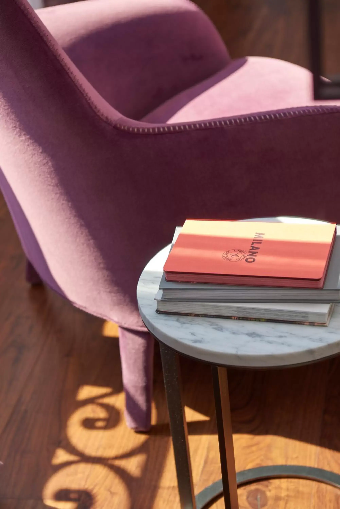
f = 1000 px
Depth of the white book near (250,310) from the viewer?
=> 1.09 m
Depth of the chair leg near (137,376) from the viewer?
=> 1.57 m
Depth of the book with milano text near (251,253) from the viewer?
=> 1.14 m
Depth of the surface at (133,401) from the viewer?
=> 1.59 m
